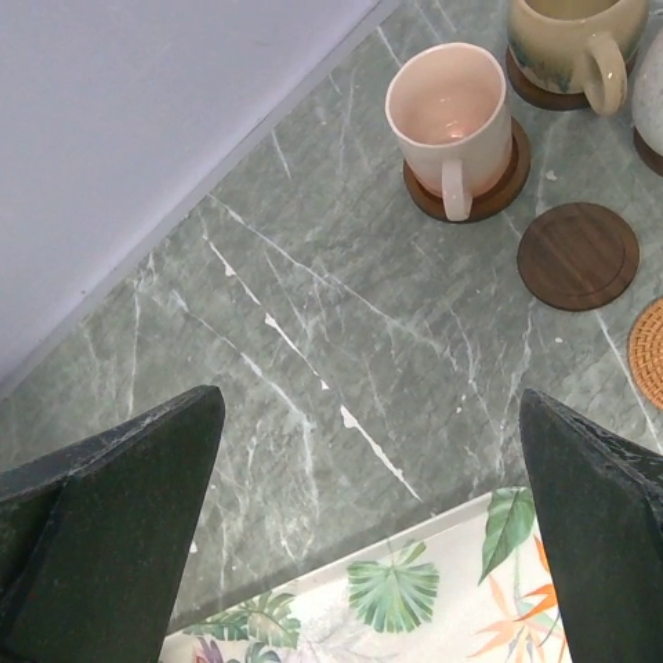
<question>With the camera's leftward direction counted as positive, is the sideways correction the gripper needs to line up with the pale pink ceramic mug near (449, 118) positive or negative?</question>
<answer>Negative</answer>
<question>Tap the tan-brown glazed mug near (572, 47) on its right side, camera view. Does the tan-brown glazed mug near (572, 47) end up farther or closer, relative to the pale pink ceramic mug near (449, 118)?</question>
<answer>Closer</answer>
